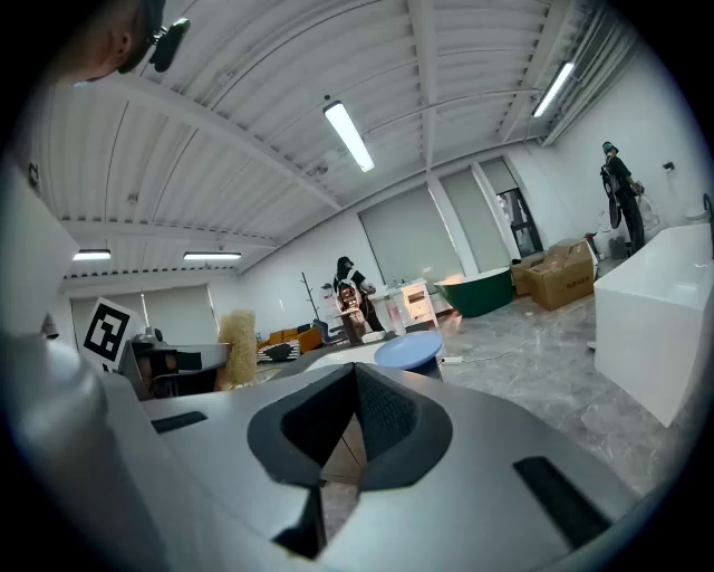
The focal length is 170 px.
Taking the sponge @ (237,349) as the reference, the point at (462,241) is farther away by 2.6 m.
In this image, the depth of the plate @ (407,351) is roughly 0.6 m.
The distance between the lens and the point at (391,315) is 0.8 m.
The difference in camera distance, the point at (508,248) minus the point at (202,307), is -1.0 m.
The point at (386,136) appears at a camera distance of 2.0 m.
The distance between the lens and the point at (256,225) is 3.0 m.
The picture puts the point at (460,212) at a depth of 2.9 m.
